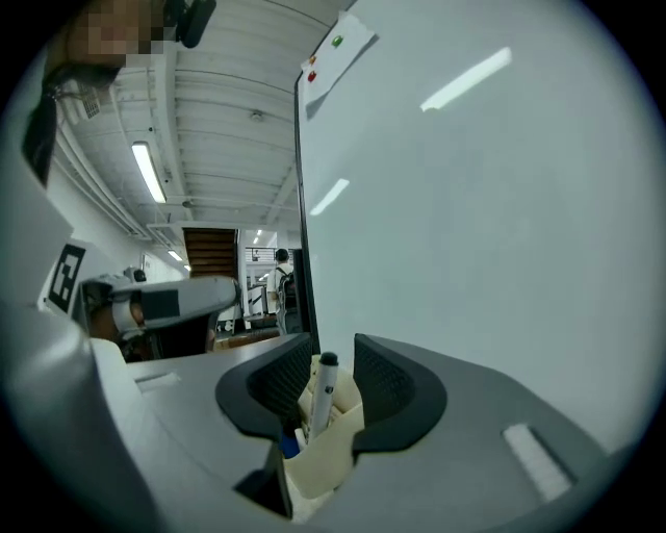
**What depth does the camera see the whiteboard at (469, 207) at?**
About 7.0 cm

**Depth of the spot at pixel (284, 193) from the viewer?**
About 245.3 cm

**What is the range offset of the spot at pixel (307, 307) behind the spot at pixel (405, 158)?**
About 13.7 cm

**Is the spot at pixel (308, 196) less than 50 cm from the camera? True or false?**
True

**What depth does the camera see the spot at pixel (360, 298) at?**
About 15.0 cm

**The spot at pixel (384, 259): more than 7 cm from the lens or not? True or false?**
True

